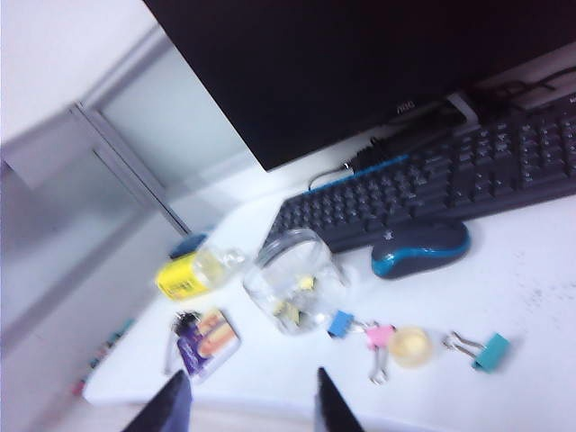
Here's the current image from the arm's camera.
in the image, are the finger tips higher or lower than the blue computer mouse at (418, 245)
lower
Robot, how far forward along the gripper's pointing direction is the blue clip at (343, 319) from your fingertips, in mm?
222
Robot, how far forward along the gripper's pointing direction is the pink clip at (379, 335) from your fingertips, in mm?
184
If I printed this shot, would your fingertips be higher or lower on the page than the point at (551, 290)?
lower
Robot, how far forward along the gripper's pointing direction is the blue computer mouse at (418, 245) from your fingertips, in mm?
250
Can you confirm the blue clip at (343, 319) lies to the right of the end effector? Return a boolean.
true
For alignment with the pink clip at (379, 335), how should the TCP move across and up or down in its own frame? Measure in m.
right: 0.078, down: 0.189
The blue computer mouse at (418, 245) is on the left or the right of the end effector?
right
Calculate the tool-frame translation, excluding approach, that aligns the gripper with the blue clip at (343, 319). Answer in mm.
right: 52, down: 210
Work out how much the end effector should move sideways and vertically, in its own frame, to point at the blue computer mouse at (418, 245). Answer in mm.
right: 120, down: 141
